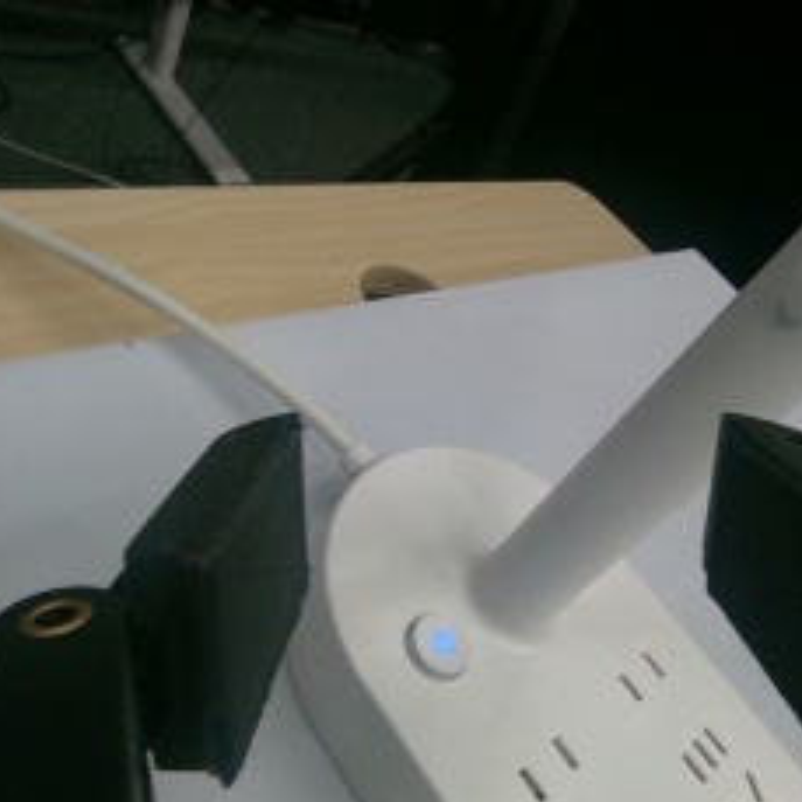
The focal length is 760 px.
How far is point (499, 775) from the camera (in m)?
0.164
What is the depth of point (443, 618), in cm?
18.3
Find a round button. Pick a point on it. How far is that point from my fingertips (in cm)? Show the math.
Where the fingertips would meet: pixel (506, 471), depth ≈ 11.4 cm
Round button: pixel (439, 653), depth ≈ 17.4 cm
Ahead = object depth - fingertip depth = 17.4 - 11.4 = 6.0 cm
Right of the fingertips ≈ -1.0 cm
Down from the fingertips ≈ 4.6 cm
Distance = √(ahead² + right² + down²) = √(6.0² + (-1.0)² + 4.6²) = 7.6 cm
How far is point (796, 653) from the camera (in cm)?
8.4
